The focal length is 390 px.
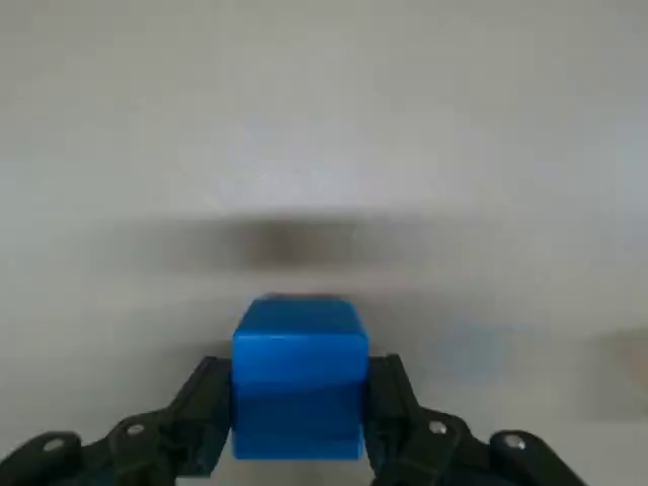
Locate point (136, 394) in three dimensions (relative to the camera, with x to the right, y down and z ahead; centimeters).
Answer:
(-10.3, 8.0, 21.1)

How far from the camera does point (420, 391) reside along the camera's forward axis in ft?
0.72

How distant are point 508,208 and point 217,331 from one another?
0.17 m

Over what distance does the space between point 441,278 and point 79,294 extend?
0.19 metres

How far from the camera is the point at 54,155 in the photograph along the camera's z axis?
0.642 ft

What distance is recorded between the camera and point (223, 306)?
20.9 centimetres

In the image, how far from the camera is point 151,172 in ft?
0.66

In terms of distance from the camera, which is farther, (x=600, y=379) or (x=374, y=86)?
(x=600, y=379)

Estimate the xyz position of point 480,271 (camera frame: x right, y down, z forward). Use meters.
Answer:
(0.085, 0.014, 0.216)

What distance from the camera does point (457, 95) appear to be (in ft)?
0.68

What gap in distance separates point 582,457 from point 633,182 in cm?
16.3

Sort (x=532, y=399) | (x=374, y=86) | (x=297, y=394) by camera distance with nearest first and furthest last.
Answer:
(x=297, y=394), (x=374, y=86), (x=532, y=399)

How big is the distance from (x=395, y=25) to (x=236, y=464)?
9.89 inches

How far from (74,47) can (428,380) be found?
0.25 m

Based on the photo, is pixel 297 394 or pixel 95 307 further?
pixel 95 307

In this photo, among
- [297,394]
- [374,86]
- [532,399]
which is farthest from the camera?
[532,399]

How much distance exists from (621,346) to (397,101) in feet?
0.63

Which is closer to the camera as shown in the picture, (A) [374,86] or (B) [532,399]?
(A) [374,86]

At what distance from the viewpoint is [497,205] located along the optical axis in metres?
0.21

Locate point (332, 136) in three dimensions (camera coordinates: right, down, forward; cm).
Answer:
(0.3, -5.8, 20.4)

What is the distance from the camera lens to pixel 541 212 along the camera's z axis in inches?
8.46

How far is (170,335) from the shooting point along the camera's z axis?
0.21 metres

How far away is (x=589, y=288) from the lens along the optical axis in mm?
221
